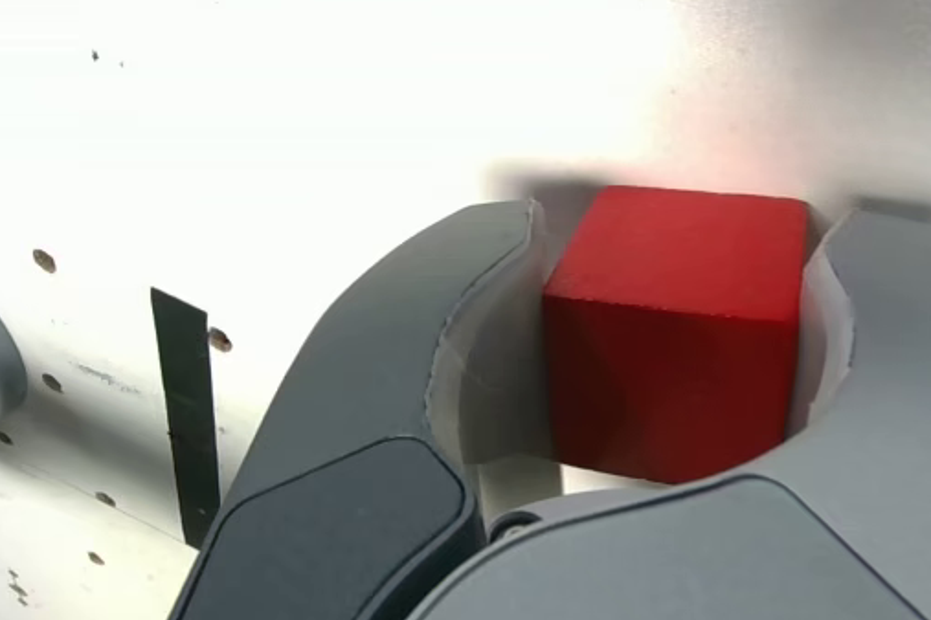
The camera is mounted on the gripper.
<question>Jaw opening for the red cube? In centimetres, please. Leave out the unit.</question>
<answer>3.9</answer>
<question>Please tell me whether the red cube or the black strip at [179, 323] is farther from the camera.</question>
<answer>black strip</answer>
